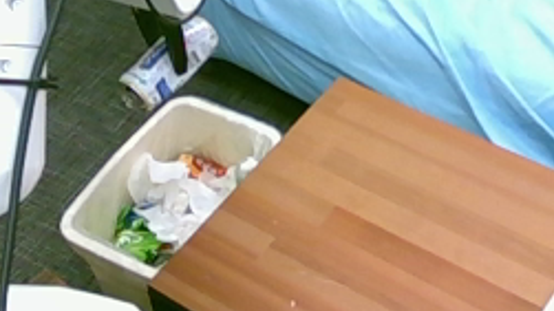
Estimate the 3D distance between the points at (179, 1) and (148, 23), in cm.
12.7
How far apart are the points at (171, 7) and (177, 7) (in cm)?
1.8
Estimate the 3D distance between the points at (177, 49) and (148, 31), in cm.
4.9
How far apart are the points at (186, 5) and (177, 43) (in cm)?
10.1
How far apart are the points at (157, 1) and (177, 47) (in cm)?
8.4
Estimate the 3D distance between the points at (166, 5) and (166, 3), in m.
0.004
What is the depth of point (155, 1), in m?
1.076
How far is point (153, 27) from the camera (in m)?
1.156
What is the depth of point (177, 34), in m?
1.129
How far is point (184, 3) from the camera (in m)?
1.041
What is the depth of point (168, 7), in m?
1.060
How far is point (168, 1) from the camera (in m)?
1.051
